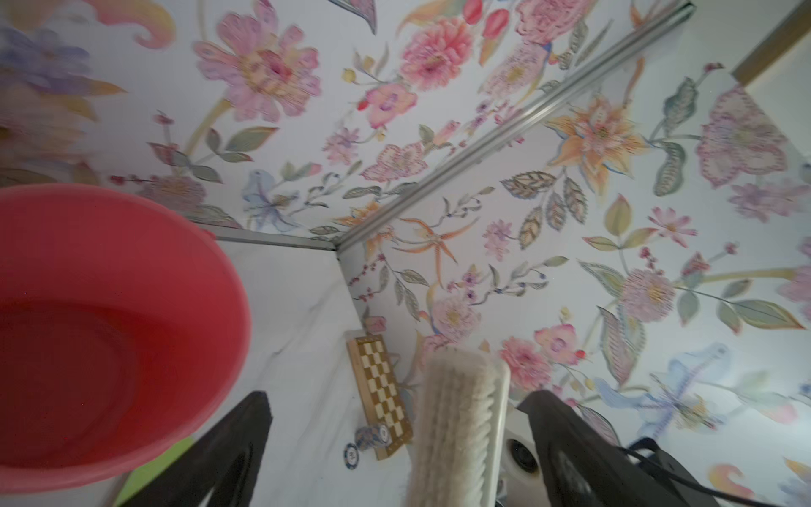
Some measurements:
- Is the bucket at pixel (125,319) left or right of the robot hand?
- Confirmed: left.
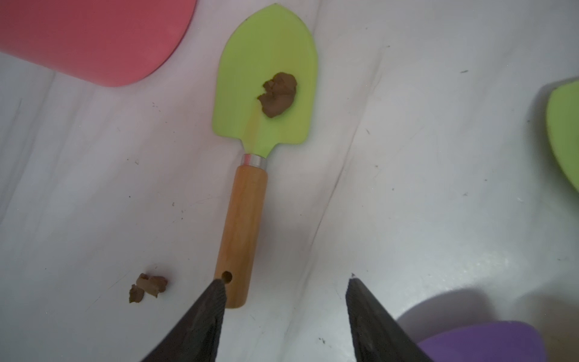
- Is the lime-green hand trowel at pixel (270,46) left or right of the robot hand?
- Confirmed: left.
